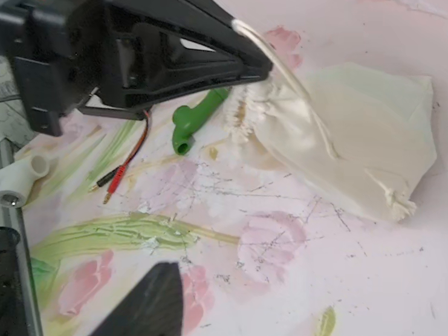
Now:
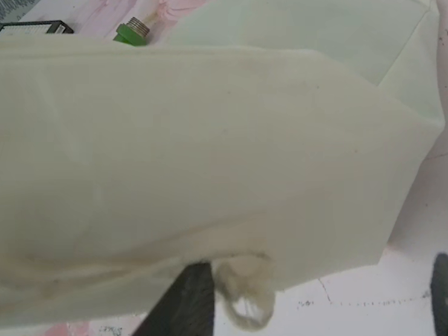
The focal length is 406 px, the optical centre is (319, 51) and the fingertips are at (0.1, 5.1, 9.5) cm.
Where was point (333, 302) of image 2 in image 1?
[367, 255]
